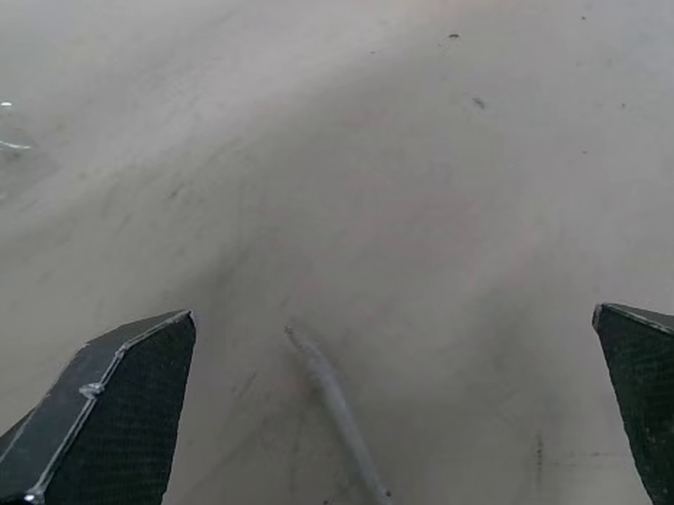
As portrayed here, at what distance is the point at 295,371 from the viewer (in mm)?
125

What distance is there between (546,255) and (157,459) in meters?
0.104

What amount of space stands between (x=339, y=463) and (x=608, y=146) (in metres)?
0.119

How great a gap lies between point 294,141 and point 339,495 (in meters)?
0.099

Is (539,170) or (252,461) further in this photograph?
(539,170)

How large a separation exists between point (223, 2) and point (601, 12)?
136 mm

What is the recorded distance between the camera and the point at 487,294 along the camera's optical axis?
135 millimetres

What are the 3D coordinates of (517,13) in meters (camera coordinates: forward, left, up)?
(0.202, -0.064, 0.085)

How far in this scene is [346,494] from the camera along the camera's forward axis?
109 millimetres

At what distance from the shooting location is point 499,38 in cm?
19.5

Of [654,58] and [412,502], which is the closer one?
[412,502]

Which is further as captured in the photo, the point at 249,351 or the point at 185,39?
the point at 185,39

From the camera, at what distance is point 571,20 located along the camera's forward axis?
20.0 cm

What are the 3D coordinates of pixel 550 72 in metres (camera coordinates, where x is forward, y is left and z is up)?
(0.184, -0.069, 0.058)

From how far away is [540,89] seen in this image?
179mm

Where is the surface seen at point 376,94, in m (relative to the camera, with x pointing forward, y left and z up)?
(0.179, -0.012, 0.050)

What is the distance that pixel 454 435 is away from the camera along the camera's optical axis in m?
0.115

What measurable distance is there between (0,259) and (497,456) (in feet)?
0.418

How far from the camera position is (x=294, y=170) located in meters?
0.160

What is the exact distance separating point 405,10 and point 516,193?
90 millimetres

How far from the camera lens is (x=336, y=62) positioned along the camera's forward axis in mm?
188
